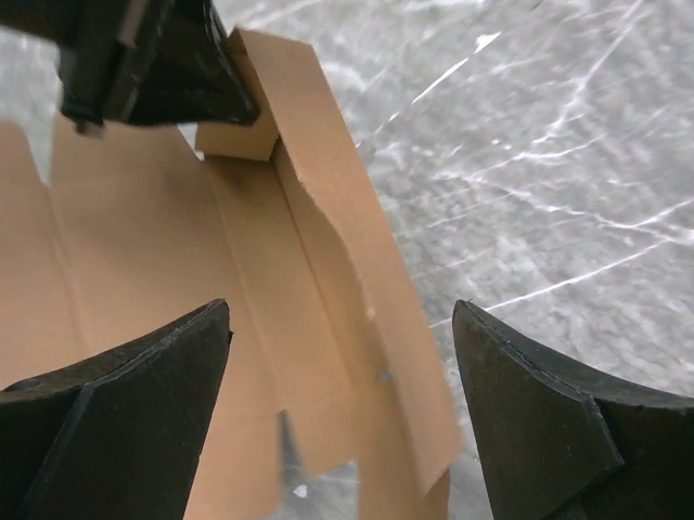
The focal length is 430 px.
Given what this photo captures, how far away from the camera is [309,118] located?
0.641 feet

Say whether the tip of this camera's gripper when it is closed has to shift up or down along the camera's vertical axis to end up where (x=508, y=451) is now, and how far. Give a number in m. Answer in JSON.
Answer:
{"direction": "down", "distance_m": 0.026}

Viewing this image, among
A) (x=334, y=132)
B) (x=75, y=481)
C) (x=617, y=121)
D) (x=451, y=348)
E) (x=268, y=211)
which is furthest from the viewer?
(x=617, y=121)

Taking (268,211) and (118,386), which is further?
(268,211)

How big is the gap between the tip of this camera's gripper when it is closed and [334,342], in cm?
13.3

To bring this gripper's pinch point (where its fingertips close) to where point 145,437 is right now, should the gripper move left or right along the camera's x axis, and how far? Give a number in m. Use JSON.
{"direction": "left", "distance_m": 0.040}

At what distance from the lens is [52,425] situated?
0.207ft

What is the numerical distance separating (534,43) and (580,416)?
379 mm

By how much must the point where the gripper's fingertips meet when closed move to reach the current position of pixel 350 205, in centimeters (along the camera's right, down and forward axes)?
(0.3, -4.1, 3.8)

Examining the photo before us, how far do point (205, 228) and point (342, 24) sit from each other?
212mm

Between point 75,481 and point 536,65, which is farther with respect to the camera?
point 536,65

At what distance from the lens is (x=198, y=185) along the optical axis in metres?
0.29

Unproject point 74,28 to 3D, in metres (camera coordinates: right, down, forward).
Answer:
(-0.102, -0.084, 0.154)

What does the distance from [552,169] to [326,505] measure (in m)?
0.31

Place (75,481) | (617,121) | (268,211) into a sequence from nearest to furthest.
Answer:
(75,481) < (268,211) < (617,121)

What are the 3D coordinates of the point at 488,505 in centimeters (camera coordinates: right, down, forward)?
(9.6, 17.9, 30.5)

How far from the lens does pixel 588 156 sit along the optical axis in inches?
13.62

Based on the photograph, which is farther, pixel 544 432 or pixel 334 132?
pixel 334 132

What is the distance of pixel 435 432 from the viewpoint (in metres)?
0.16

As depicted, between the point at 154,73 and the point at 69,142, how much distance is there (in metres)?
0.11

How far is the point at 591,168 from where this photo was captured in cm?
34.5

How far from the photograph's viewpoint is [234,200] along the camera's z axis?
290 mm

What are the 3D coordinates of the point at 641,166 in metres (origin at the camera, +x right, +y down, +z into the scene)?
(0.235, -0.075, 0.346)

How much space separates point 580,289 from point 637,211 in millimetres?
81

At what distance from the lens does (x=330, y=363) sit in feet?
0.90

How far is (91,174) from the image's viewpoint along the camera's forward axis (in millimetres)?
266

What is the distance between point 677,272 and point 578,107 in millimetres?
154
